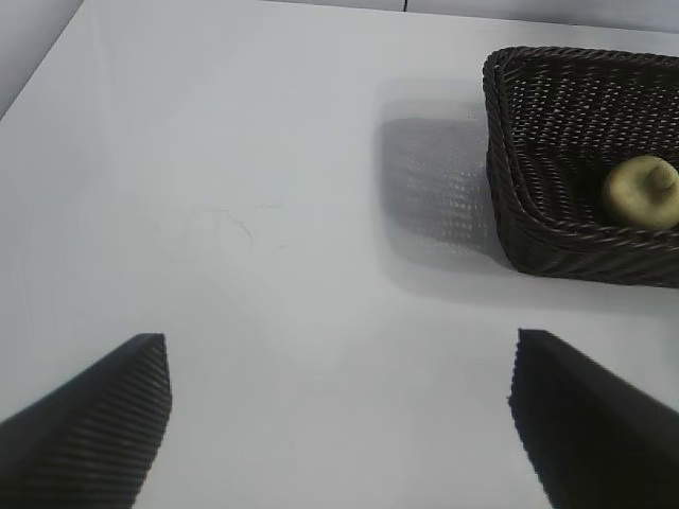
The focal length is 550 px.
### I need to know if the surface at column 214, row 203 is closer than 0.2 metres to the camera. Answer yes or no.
no

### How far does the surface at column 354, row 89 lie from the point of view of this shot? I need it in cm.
Roughly 56.7 centimetres.

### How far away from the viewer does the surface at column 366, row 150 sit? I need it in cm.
I'd say 51.2 centimetres.

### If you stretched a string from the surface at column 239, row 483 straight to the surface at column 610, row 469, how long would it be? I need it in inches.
Somewhere around 11.0 inches.

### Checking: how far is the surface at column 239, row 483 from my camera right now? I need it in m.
Its depth is about 0.323 metres.

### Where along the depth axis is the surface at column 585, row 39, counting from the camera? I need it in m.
Somewhere near 0.659 metres.

